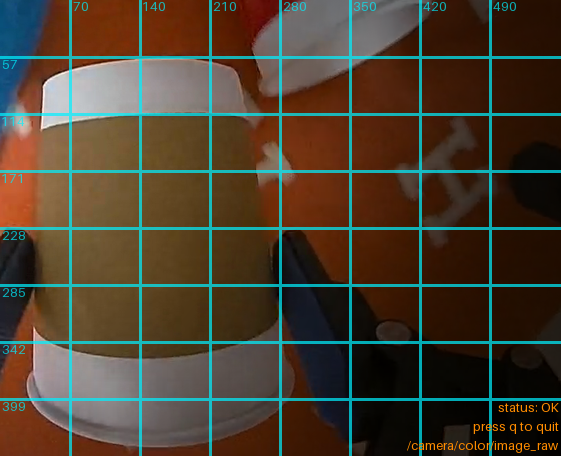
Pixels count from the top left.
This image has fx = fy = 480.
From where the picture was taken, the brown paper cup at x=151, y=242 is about 3.8 inches away.
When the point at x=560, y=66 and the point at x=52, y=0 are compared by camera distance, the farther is the point at x=560, y=66.
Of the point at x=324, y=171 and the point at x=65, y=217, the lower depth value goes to the point at x=65, y=217.
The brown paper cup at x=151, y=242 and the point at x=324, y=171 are 5.0 inches apart.
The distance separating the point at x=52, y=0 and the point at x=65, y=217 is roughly 5.2 inches.
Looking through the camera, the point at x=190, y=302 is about 4.0 inches away.
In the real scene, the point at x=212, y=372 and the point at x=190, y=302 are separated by 0.7 inches, point to point.
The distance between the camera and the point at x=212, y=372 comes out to 4.1 inches.
